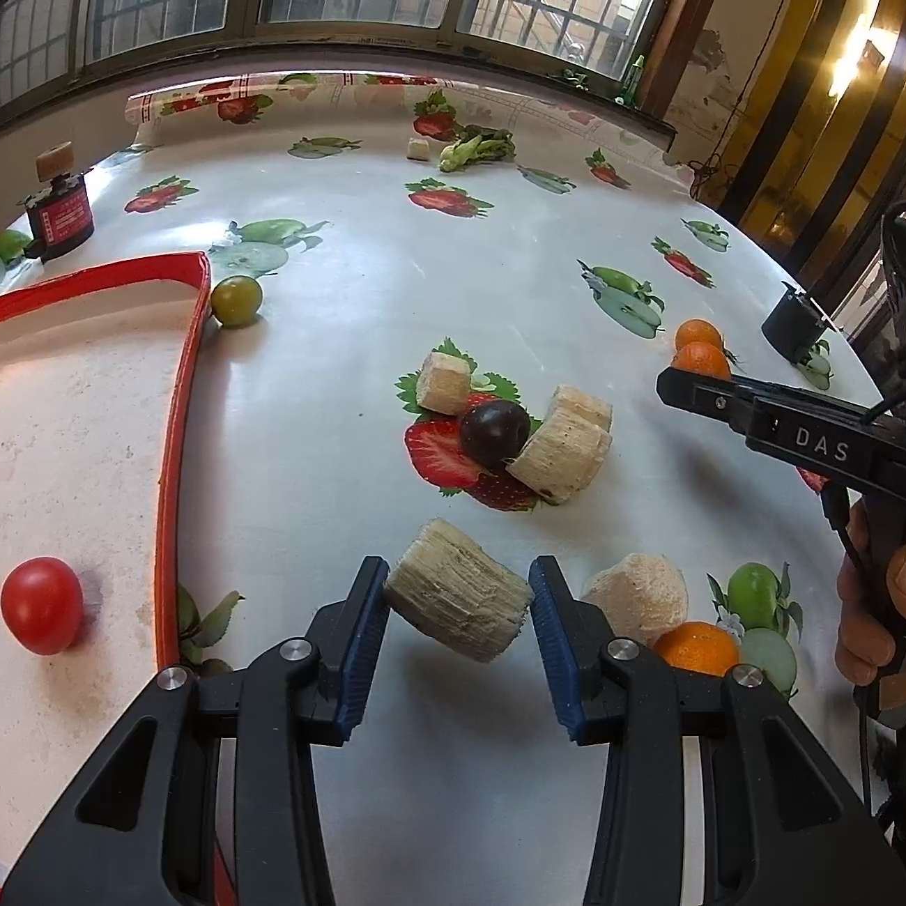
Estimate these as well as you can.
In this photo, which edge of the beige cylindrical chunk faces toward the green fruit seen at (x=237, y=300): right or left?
left

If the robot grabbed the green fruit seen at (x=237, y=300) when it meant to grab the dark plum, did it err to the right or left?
left

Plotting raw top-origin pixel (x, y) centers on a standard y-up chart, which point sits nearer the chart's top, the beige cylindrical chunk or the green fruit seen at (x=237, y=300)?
the beige cylindrical chunk

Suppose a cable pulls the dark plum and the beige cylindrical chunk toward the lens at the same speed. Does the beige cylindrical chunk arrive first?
yes

